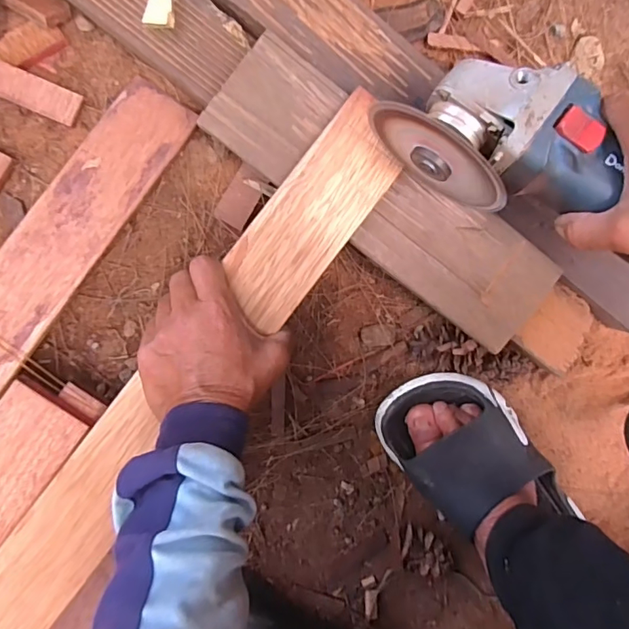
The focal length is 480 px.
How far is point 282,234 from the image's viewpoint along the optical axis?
362mm

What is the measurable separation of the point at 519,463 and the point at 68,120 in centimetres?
48.3

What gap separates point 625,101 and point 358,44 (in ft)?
0.673

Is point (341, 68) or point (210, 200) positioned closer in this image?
point (341, 68)

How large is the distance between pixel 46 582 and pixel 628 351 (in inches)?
21.10

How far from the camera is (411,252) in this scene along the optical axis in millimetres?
383

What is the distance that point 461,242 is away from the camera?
382mm

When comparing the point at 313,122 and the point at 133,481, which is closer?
the point at 133,481

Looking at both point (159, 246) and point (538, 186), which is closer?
point (538, 186)

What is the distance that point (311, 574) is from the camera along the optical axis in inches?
18.94

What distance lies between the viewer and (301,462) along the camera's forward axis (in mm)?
465

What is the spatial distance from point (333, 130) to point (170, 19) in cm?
15.4

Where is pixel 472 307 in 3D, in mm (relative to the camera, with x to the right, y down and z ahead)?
(130, -8, 392)

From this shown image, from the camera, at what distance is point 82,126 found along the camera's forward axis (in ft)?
1.337

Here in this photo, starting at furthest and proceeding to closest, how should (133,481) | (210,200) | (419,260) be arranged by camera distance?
(210,200)
(419,260)
(133,481)

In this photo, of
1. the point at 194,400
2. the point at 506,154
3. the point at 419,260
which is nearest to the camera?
the point at 506,154

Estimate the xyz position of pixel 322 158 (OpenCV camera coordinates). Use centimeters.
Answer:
(0.6, -12.0, 35.5)

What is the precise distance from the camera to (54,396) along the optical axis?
39.2 centimetres

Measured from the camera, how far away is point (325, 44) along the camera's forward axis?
1.208 ft

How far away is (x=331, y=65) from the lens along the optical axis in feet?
1.217

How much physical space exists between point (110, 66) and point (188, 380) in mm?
276

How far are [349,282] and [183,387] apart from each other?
0.172m

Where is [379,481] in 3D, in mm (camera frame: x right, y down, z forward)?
(62, 153, 470)
